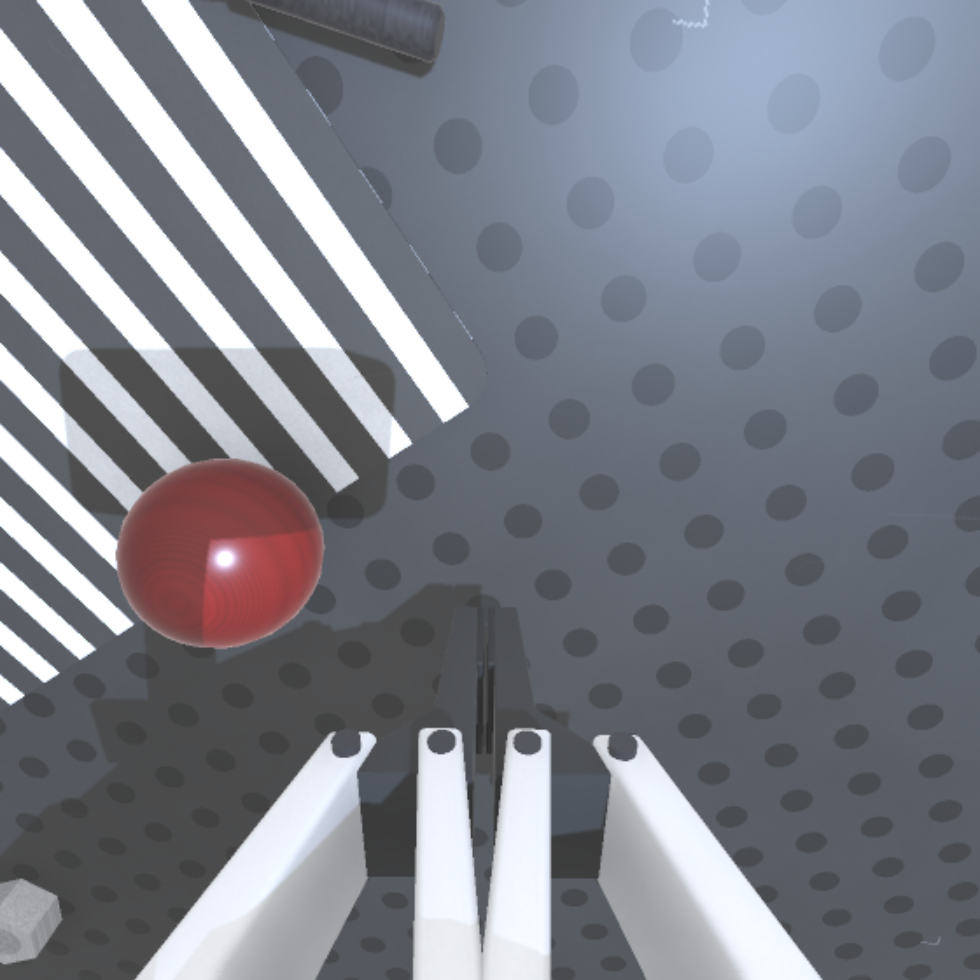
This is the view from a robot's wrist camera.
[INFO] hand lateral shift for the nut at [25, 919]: 17 cm to the left
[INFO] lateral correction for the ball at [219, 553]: 5 cm to the left
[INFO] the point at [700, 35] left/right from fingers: 4 cm to the right
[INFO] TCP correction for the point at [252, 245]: 5 cm to the left / 9 cm up
